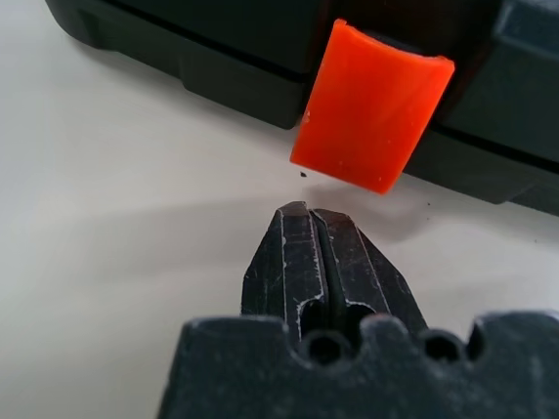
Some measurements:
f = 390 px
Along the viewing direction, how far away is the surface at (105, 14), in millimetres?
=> 112 mm.
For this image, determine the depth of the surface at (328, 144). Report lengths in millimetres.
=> Roughly 91 mm from the viewpoint.
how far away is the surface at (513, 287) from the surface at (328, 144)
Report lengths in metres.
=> Somewhere around 0.071 m.
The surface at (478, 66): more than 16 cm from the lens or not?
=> no
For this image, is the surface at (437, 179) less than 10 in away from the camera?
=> yes
